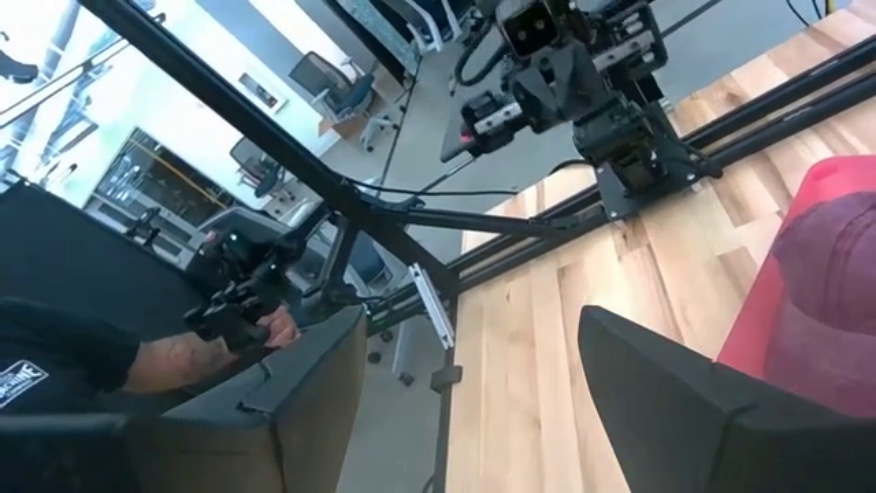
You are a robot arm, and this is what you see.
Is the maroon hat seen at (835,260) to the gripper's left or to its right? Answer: Right
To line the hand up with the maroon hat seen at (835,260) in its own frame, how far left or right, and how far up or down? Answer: 28.0 cm right; 6.3 cm down
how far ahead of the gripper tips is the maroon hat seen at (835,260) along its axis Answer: Approx. 19.8 cm
